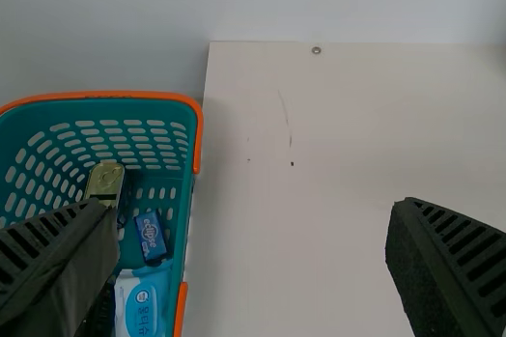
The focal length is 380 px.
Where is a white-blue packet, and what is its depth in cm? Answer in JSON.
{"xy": [141, 322], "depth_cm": 48.5}
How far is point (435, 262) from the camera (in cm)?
8.7
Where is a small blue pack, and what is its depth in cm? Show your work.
Position in the image: (152, 238)
Opposite edges: (139, 238), (162, 233)
Apparent size = √((162 - 139)² + (238 - 233)²) = 24 px
Actual size ≈ 3.6 cm
Depth = focal length × actual size / apparent size = 380 × 3.6 / 24 = 57.0 cm
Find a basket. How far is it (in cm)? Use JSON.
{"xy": [193, 113], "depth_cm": 46.6}
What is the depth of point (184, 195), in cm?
41.0
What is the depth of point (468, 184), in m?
0.485
